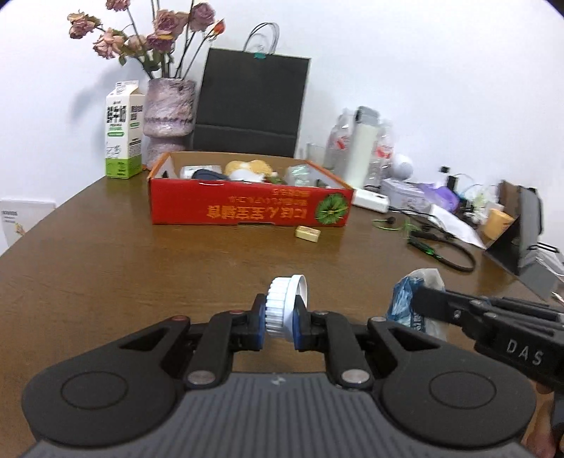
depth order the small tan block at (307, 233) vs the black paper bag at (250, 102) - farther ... The black paper bag
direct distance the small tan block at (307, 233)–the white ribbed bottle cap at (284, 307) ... 27 cm
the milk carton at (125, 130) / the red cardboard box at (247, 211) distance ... 36 cm
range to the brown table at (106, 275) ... 24 cm
